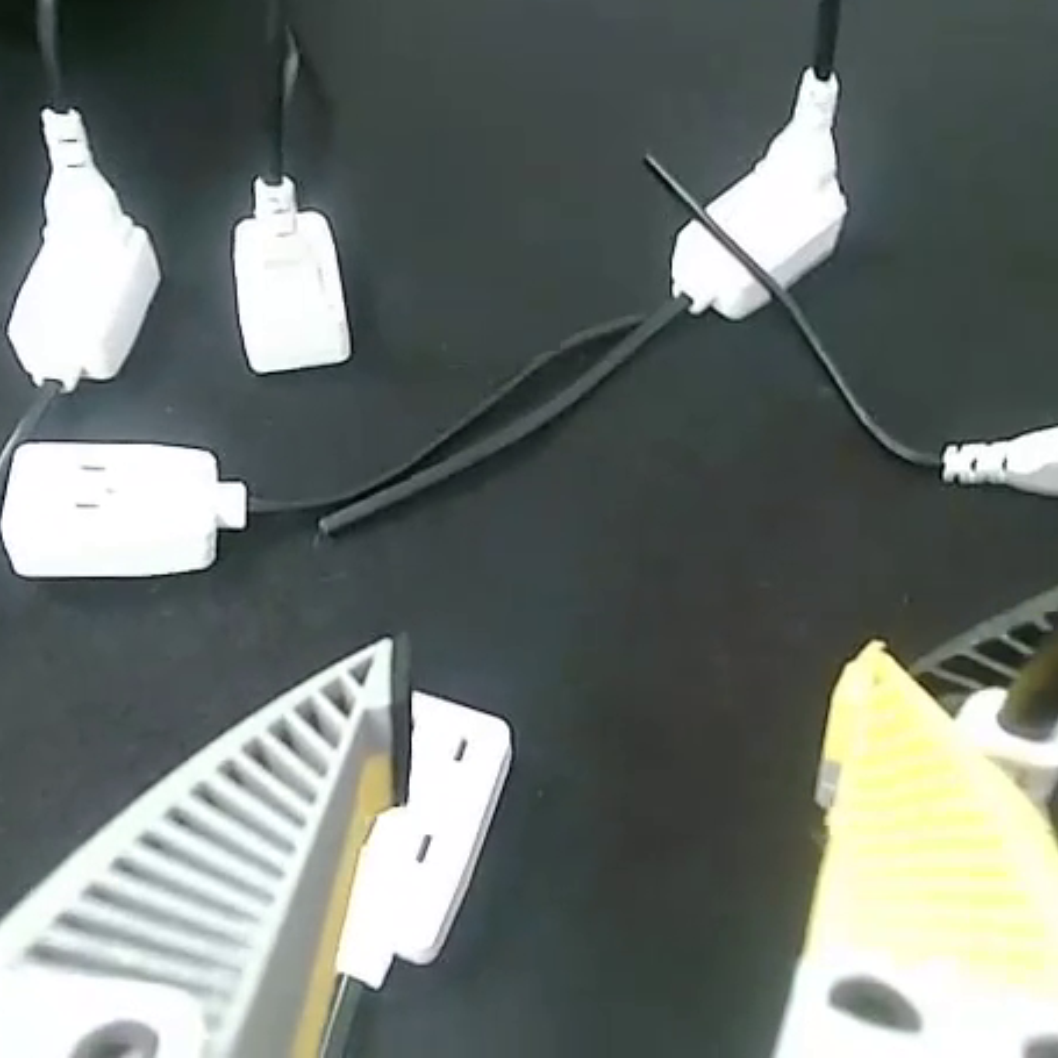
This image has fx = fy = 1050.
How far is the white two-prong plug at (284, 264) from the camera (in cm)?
28.8
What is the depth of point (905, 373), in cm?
30.5
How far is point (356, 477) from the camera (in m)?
0.29
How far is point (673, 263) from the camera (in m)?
0.32
